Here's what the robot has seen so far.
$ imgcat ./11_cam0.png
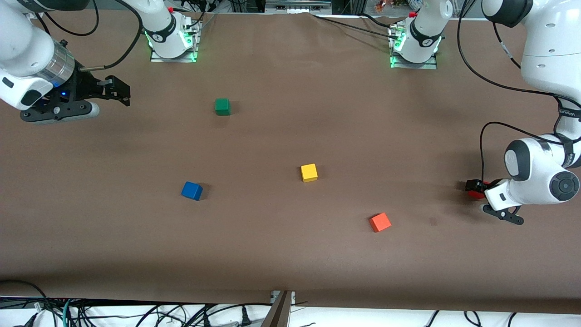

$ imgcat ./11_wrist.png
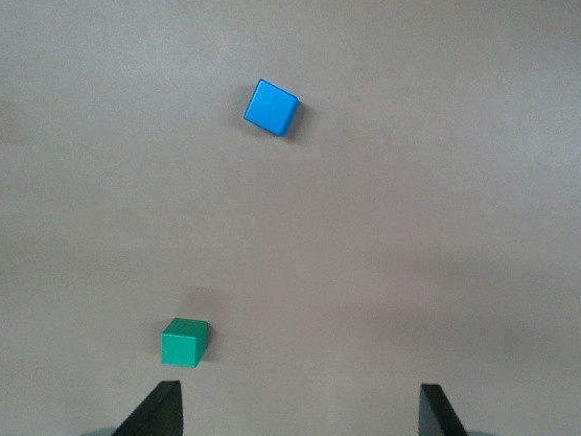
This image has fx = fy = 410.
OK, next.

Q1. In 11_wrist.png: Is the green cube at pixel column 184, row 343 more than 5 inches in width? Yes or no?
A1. No.

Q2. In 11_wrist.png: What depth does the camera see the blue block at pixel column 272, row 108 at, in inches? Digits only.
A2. 18.6

